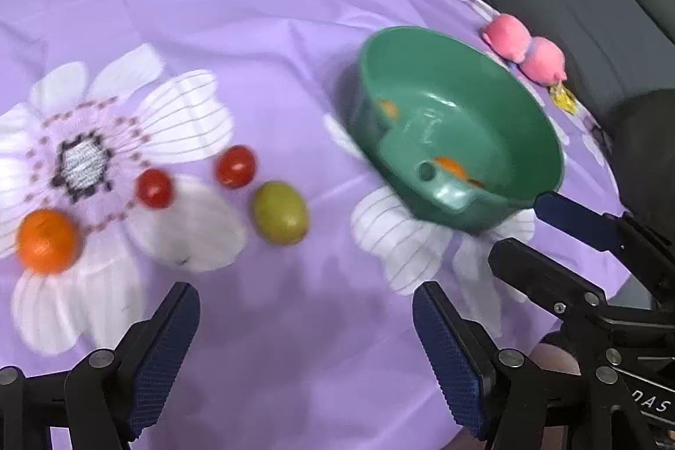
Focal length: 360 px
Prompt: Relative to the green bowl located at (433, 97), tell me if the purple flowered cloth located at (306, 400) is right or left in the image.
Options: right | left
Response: left

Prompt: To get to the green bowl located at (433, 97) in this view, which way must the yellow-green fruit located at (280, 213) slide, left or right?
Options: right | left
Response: right

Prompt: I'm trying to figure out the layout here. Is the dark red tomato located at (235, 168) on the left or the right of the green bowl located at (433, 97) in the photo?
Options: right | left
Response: left

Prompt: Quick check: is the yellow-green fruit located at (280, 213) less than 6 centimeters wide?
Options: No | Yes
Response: Yes

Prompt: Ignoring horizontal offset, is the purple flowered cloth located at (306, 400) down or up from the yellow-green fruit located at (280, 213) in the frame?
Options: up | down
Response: down

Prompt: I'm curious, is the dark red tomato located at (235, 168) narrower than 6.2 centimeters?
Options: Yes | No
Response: Yes

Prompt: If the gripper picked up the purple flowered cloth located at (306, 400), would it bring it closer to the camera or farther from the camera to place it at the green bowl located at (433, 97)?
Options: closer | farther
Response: farther

